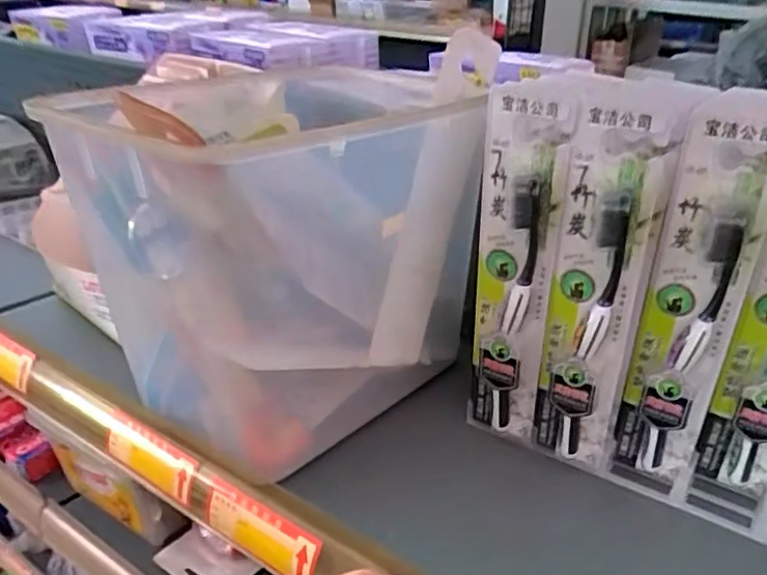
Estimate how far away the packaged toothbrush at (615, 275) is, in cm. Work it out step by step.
Edge pixels: (651, 77), (543, 450)
True span across the view ≈ 23.2 cm
Span in the image = √((651 − 543)² + (450 − 77)²) = 388 px
Focal length ≈ 640 px
Distance from the camera = focal length × true span / span in the image = 640 × 23.2 / 388 = 38.3 cm
